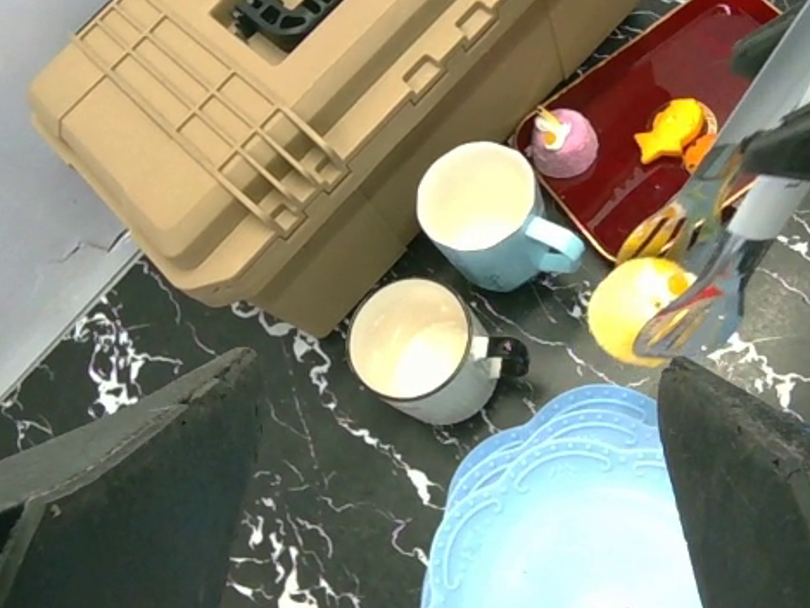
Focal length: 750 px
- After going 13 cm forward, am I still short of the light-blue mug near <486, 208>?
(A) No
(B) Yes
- B
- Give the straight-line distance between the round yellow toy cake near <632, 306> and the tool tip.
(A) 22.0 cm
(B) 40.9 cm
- A
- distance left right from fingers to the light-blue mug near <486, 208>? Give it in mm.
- 13 mm to the right
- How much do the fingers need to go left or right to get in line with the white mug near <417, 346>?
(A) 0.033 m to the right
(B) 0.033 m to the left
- B
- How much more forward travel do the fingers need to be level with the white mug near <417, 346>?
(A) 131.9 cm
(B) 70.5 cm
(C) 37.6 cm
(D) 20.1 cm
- D
